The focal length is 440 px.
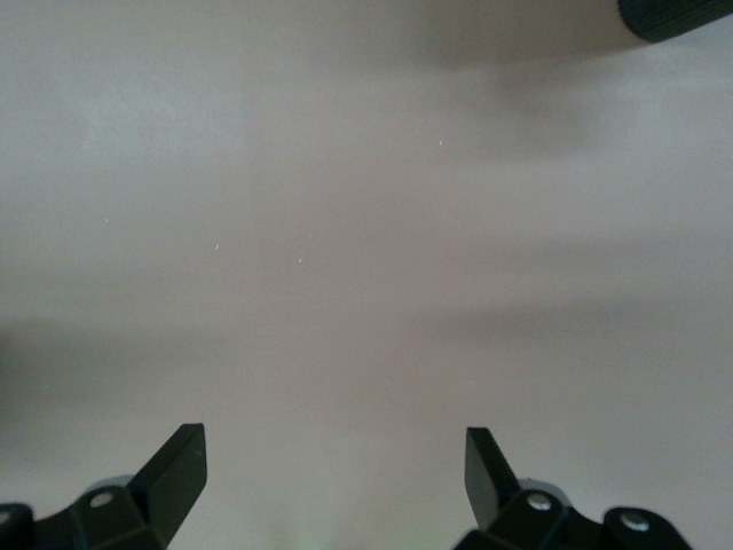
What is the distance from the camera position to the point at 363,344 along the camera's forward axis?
0.558 metres

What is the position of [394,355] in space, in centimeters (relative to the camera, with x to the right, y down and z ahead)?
(3.2, 10.0, 56.2)

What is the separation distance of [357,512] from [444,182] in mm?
469

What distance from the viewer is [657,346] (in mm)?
558

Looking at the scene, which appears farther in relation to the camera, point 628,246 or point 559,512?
point 628,246

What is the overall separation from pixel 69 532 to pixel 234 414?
1.669ft

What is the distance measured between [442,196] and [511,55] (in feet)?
0.540

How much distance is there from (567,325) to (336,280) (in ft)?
0.963

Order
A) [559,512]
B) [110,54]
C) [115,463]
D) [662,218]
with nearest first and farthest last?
[559,512], [110,54], [662,218], [115,463]

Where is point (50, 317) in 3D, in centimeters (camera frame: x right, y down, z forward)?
(-39.8, 5.1, 54.8)

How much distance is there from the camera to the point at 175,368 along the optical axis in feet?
1.859

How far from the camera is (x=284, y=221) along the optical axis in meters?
0.518

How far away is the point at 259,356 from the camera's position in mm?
562

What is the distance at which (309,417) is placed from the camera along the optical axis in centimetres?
58.5

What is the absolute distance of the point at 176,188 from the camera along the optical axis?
508 mm

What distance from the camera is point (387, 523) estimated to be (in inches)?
24.76

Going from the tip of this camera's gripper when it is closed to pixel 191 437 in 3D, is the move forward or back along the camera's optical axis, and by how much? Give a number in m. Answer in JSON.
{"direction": "back", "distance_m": 0.024}

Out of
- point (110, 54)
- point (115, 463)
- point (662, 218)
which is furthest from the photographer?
point (115, 463)

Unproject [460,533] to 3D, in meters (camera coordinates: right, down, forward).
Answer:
(0.132, 0.370, 0.633)

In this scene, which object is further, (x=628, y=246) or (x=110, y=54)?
(x=628, y=246)

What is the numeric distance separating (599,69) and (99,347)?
26.61 inches

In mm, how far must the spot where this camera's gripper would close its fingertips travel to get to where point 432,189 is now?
389

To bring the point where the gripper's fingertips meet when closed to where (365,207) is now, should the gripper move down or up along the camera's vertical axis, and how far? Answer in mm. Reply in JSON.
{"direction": "up", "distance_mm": 139}

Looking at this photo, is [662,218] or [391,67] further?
[662,218]

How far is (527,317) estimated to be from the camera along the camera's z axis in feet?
1.800

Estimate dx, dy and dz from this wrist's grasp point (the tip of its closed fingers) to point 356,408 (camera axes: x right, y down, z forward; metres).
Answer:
(-0.006, 0.113, 0.418)

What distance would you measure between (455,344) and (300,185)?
27.1cm
